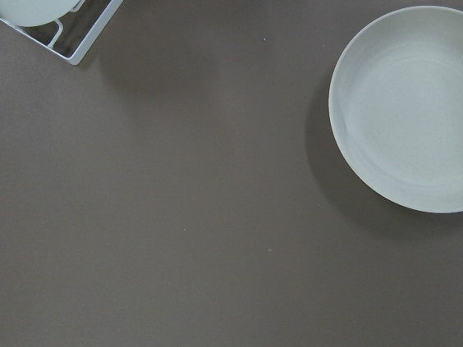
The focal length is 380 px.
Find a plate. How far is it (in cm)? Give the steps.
Location: (428, 97)
Edge pixels: (427, 6), (427, 211)
Span in pixels = 211 - 6 = 205 px
Real span: about 19.9 cm
Depth = focal length * real span / span in pixels = 380 * 19.9 / 205 = 36.9 cm
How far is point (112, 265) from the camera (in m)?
0.352
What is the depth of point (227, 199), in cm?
36.2
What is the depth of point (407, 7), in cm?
39.4
